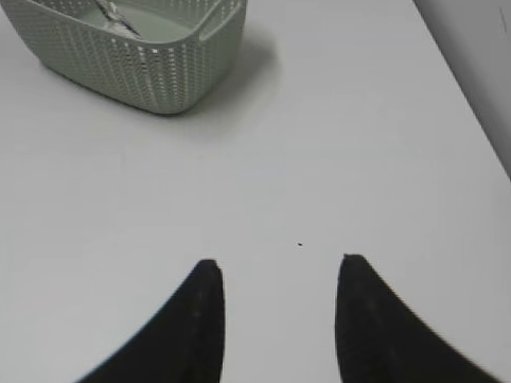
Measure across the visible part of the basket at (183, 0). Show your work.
Actual size ≈ 18.9 cm
Opposite edges: (19, 35), (241, 35)
Size in pixels = 241 - 19 = 222 px
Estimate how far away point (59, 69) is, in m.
0.480
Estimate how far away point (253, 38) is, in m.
0.549
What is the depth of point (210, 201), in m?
0.416
